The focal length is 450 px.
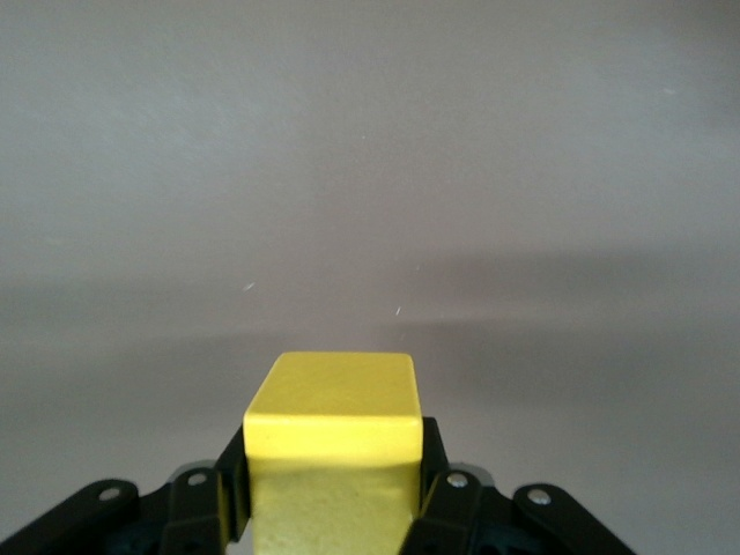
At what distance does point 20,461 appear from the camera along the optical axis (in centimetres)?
32.3

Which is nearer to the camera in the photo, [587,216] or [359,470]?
[359,470]

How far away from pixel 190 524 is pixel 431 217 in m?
0.221

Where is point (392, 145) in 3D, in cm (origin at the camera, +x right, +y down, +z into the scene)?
(1.2, -8.2, 27.2)

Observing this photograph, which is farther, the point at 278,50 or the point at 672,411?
the point at 672,411

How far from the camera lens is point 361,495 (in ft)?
0.410

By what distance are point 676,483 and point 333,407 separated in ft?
1.012

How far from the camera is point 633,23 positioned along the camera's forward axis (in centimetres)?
25.5

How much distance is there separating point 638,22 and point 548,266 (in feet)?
0.488

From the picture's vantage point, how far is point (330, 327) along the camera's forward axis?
0.972ft

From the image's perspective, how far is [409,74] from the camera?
264 millimetres

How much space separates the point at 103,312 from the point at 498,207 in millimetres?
269

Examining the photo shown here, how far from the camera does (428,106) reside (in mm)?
267

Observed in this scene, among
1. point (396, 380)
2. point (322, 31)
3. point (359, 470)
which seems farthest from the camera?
point (322, 31)

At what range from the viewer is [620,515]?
317mm

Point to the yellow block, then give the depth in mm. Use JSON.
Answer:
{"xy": [332, 422], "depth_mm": 123}

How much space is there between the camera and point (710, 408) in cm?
30.0

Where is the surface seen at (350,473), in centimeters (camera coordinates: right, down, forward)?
(-0.6, 5.4, 12.4)
